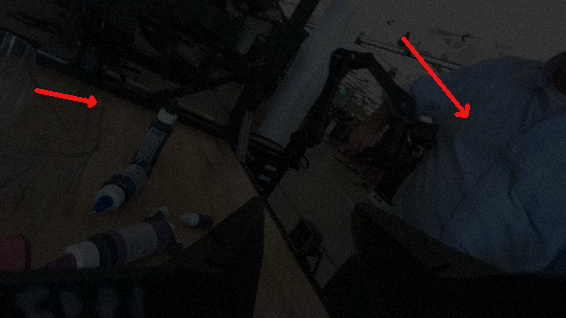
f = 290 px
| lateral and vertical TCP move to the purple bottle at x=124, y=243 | Left: 162 mm, down: 107 mm. |
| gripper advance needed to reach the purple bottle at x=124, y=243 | 127 mm. |
